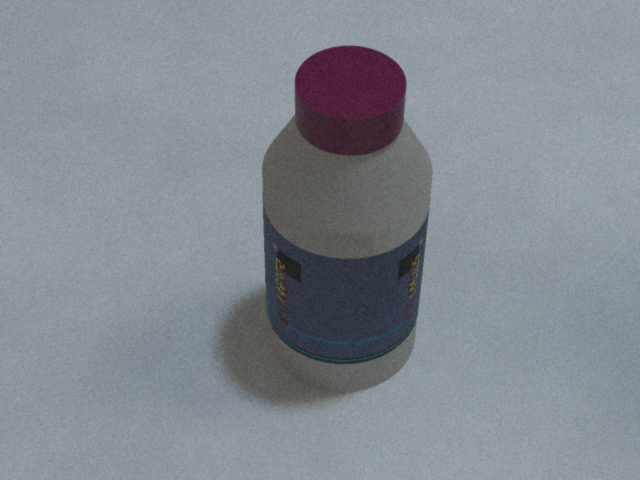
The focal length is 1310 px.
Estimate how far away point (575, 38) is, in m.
0.533
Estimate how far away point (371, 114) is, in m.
0.342
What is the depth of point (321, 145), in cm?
35.1
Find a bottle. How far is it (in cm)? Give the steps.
Pixel: (345, 223)
Endpoints: (263, 218), (427, 218)
Apparent size = 427 − 263 = 164 px
Real size ≈ 4.7 cm
Depth = focal length × real size / apparent size = 1310 × 4.7 / 164 = 37.5 cm
